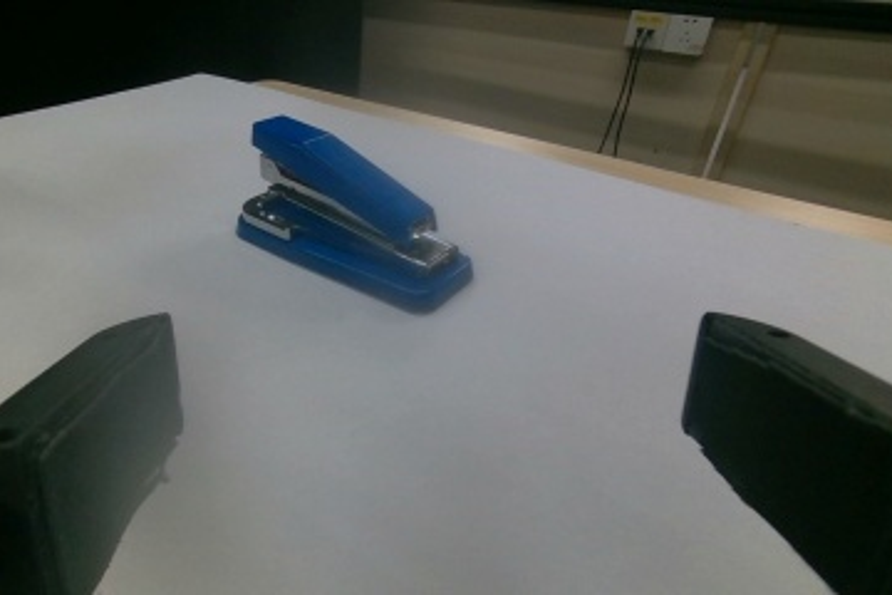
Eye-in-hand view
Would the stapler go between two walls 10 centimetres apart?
Yep.

